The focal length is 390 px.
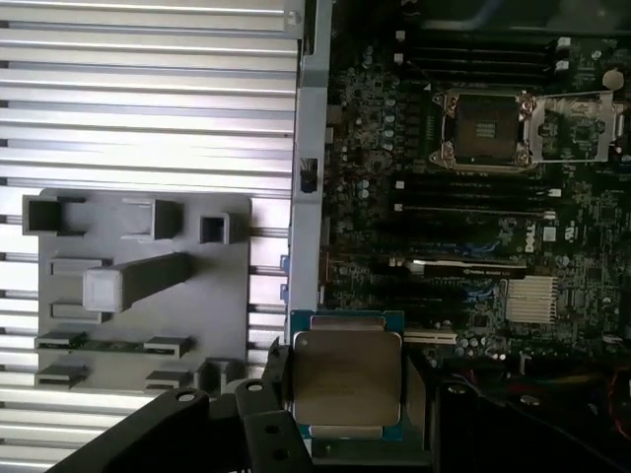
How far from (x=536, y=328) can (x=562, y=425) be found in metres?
0.33

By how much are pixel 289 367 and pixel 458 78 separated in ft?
1.07

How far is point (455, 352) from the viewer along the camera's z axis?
37.1 cm

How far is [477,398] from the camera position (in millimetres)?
107

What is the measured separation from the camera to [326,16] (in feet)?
0.77

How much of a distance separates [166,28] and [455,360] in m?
0.44

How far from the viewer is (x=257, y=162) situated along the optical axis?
1.294 ft

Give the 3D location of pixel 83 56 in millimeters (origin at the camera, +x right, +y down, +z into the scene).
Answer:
(-239, -189, 395)

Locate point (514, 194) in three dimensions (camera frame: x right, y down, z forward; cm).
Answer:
(18.7, -4.4, 36.7)

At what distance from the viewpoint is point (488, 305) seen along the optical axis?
375 millimetres

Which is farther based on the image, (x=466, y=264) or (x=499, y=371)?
(x=499, y=371)

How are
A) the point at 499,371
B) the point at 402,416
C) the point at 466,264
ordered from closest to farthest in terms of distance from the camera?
the point at 402,416 < the point at 466,264 < the point at 499,371

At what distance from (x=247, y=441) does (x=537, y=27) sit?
417 mm

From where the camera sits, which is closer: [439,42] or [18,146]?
[439,42]

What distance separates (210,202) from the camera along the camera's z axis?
0.39 metres

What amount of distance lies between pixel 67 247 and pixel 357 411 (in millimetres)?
370

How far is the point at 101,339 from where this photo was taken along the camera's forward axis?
1.317 ft

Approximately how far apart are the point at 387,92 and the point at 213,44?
0.596 feet

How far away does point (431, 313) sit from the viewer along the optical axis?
37.5cm

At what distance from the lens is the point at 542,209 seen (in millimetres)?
366

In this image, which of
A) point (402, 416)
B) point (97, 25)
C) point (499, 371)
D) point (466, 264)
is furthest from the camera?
point (97, 25)

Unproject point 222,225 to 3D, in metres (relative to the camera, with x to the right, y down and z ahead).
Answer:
(-0.091, -0.015, 0.376)

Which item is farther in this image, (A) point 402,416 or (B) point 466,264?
(B) point 466,264
